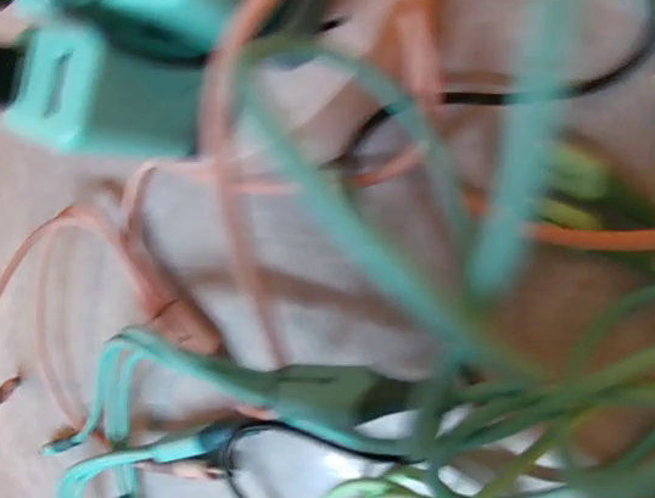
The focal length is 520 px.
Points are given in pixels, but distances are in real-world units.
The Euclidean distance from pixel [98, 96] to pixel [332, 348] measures 0.092 meters.
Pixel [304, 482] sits 0.147 meters from the camera.
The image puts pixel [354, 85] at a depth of 0.139 meters.
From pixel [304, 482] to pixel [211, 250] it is 0.079 meters.
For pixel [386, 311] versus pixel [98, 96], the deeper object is pixel [386, 311].
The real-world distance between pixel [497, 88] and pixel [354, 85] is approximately 0.040 meters.
